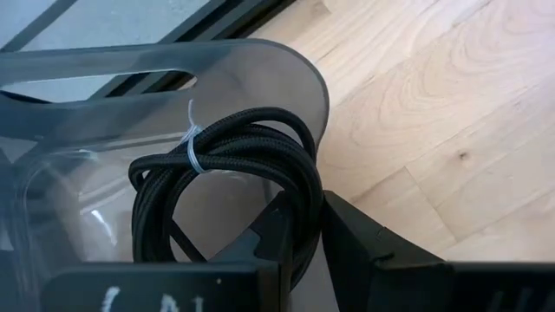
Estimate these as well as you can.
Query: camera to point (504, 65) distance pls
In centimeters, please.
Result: 14.9 centimeters
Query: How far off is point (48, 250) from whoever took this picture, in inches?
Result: 7.1 inches
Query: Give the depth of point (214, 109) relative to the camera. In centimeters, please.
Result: 18.3 centimeters
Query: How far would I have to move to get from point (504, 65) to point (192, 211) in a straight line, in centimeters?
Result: 19.7 centimeters
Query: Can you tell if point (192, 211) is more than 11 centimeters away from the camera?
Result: yes
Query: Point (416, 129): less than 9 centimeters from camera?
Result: no
